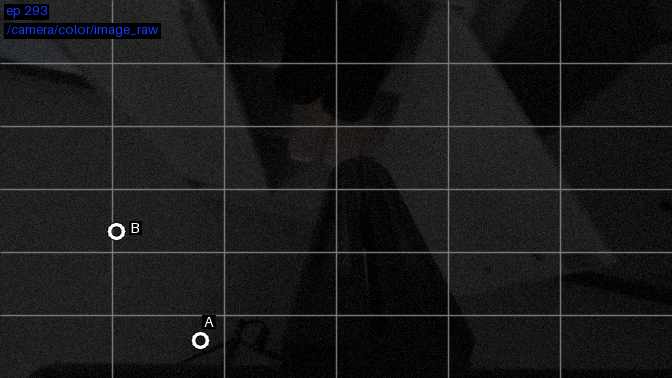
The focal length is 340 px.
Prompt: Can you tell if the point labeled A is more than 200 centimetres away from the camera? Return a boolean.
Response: false

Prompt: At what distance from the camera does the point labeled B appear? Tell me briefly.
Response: Estimated at 120.7 centimetres.

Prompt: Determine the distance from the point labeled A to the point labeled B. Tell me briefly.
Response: I get 49.8 centimetres.

